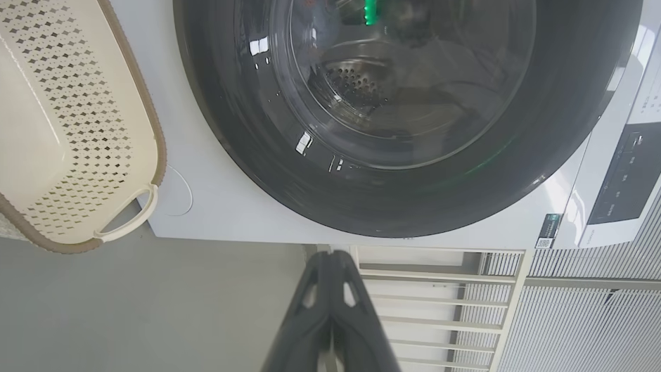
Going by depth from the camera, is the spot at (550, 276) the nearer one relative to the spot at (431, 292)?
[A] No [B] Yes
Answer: B
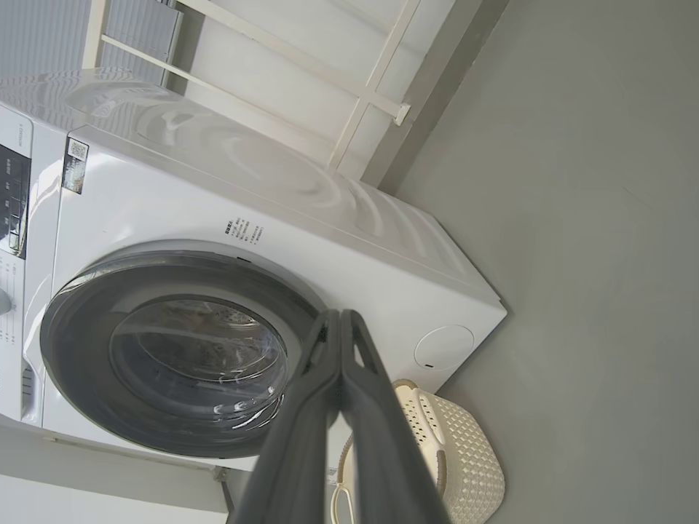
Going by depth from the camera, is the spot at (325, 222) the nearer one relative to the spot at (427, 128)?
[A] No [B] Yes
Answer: B
